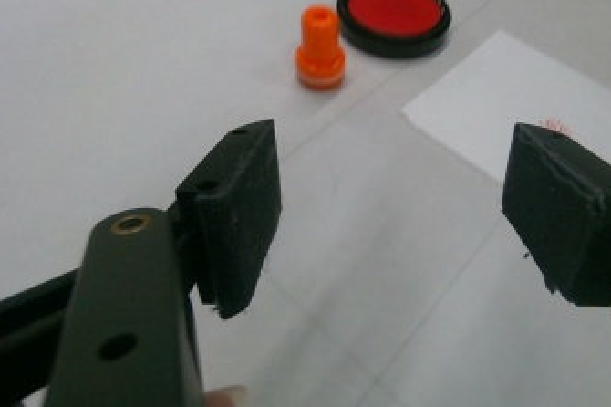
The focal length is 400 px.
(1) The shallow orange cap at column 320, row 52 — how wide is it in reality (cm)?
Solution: 1.9 cm
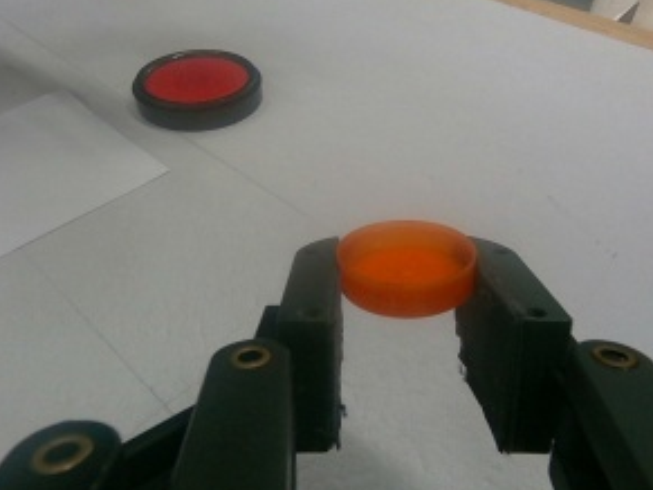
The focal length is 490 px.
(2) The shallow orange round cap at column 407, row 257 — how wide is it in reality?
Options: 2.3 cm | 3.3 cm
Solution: 2.3 cm
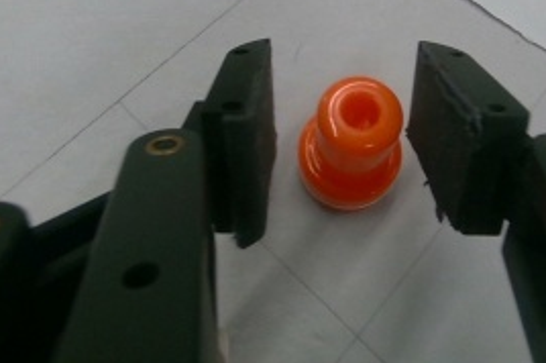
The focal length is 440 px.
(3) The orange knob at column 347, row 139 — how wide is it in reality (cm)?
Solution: 2.2 cm
